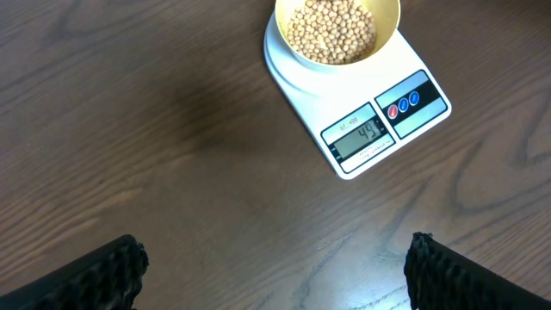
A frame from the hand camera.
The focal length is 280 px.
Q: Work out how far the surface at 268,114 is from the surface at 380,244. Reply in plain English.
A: The straight-line distance between the surface at 268,114 and the surface at 380,244 is 19.5 centimeters.
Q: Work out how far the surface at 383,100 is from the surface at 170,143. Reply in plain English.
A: The straight-line distance between the surface at 383,100 and the surface at 170,143 is 25.4 centimeters.
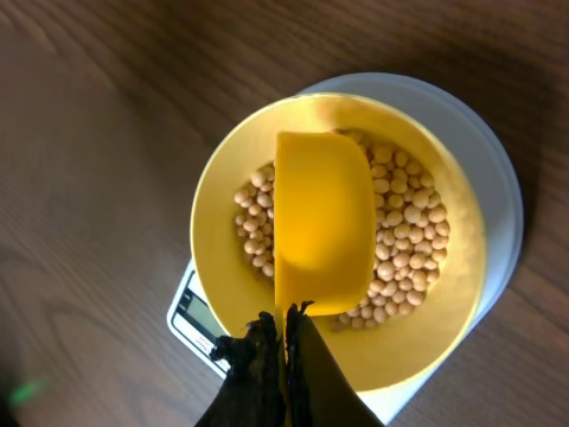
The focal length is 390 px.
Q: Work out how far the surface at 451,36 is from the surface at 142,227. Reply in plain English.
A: The straight-line distance between the surface at 451,36 and the surface at 142,227 is 23.8 centimeters.
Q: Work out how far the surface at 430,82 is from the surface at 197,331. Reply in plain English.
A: The straight-line distance between the surface at 430,82 and the surface at 197,331 is 21.1 centimeters.
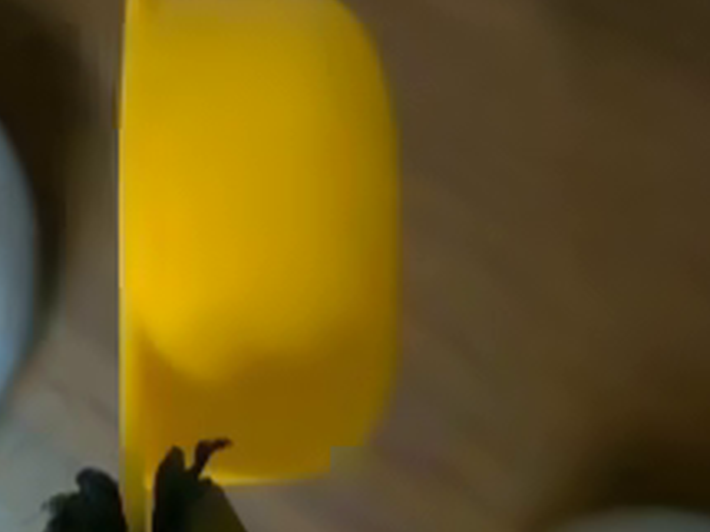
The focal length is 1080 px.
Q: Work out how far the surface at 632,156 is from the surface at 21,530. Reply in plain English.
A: The straight-line distance between the surface at 632,156 and the surface at 21,530 is 22.0 centimeters.
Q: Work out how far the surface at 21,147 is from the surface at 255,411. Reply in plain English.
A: The straight-line distance between the surface at 21,147 and the surface at 255,411 is 24.5 centimeters.
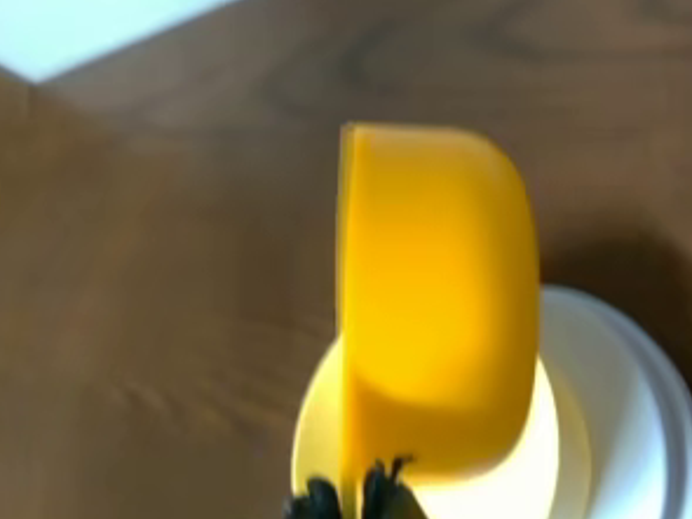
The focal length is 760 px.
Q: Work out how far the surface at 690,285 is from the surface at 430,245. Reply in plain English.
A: The straight-line distance between the surface at 690,285 and the surface at 430,245 is 23.1 centimeters.
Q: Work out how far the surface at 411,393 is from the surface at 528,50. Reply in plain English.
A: The straight-line distance between the surface at 411,393 and the surface at 528,50 is 33.5 centimeters.
